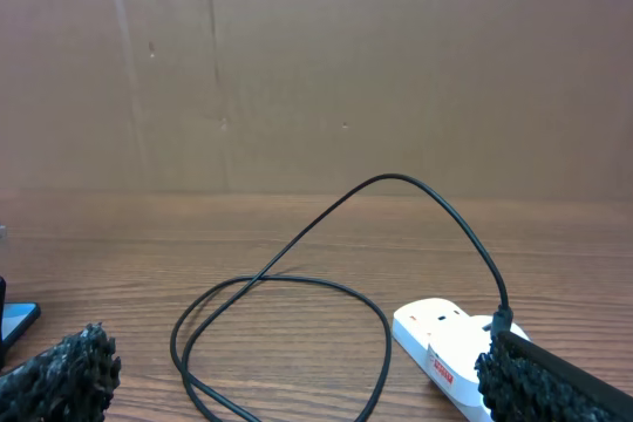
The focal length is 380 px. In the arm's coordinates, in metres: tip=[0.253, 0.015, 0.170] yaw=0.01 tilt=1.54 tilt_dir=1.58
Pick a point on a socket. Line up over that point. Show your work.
Socket: at (437, 334)
Where the gripper would land: below the image
Offset right in the image ≈ 0.095 m
Offset up in the image ≈ 0.140 m
Image right, in the arm's axes = (cos(yaw), sin(yaw)) = (cos(0.01), sin(0.01)) = (1.000, 0.010)
Image up, in the arm's axes = (-sin(yaw), cos(yaw)) = (-0.010, 1.000)
Move = offset right × image right + offset up × image up = 0.095 × (1.000, 0.010) + 0.140 × (-0.010, 1.000) = (0.094, 0.141) m
Goal = tip + move = (0.253, 0.015) + (0.094, 0.141) = (0.347, 0.156) m
Length of the move = √(0.094² + 0.141²) = 0.169 m
Lined up to begin with (within 0.02 m)? 0.169 ≥ 0.02, so no
